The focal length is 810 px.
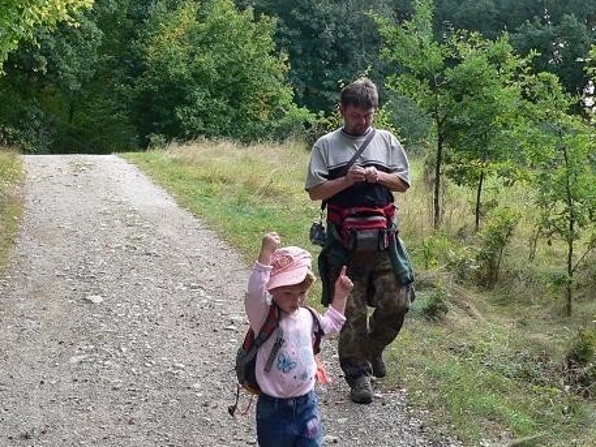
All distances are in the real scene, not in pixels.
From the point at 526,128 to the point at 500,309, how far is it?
86.3 inches

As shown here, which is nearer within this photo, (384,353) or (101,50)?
(384,353)

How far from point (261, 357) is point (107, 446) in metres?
1.69

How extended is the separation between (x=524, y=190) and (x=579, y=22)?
29754mm

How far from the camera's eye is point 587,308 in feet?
28.1

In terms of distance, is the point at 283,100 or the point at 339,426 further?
the point at 283,100

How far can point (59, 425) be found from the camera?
5.20 metres

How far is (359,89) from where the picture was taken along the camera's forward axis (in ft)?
16.4

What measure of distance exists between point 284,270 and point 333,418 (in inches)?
77.3

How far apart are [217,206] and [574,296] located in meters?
5.67

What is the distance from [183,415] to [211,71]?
25.0 metres

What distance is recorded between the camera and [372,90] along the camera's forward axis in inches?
196

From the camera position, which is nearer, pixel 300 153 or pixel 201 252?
pixel 201 252

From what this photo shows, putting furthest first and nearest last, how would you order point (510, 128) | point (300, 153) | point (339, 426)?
point (300, 153) → point (510, 128) → point (339, 426)

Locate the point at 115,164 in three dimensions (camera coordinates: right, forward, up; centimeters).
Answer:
(-395, 1769, 128)

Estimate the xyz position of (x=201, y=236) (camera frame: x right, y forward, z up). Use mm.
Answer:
(-1247, 10570, -166)

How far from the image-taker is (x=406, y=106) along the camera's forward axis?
25654 mm

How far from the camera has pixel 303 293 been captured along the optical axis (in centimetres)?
371

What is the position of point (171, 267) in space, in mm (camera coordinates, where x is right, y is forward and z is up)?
(-1392, 9021, -486)

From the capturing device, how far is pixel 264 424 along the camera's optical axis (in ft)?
12.3

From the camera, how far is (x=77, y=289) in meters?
8.04

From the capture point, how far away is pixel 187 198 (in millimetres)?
13115

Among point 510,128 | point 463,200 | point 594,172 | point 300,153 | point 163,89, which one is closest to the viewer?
point 594,172
